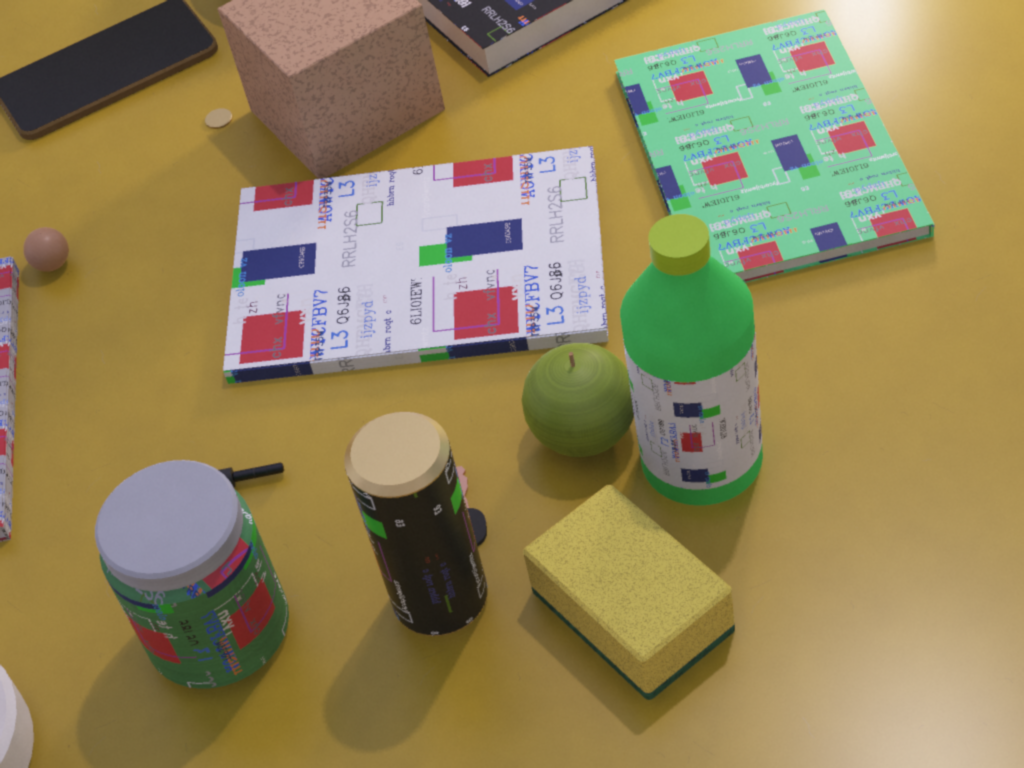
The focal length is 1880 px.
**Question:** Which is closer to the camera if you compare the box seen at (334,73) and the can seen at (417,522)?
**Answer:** The can is nearer.

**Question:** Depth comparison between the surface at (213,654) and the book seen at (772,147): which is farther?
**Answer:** The book seen at (772,147), by depth.

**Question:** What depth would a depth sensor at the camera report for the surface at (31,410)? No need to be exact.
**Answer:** Somewhere near 116 centimeters.

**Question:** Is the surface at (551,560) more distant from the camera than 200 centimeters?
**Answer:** no

